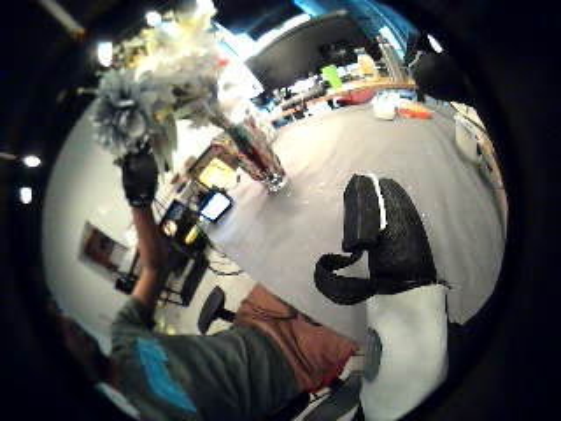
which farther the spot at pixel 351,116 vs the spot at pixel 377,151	The spot at pixel 351,116
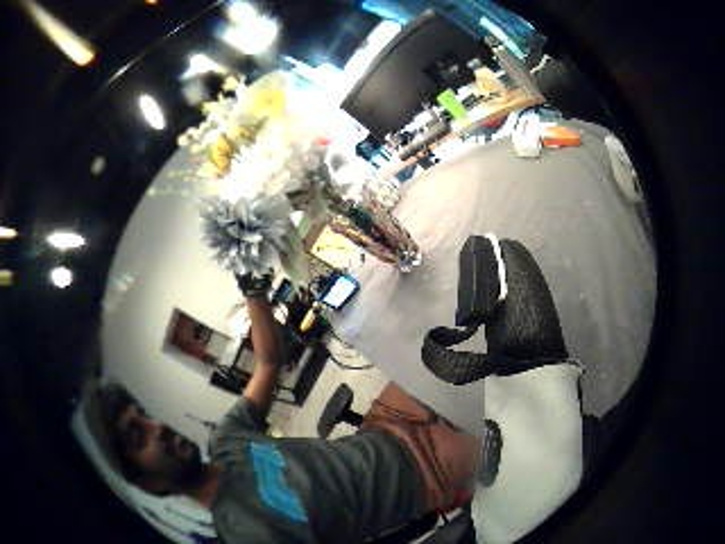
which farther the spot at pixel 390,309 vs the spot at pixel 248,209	The spot at pixel 390,309
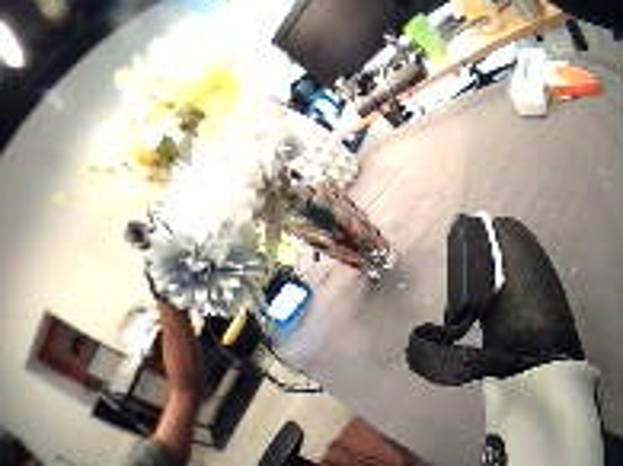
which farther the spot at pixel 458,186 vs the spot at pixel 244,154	The spot at pixel 458,186
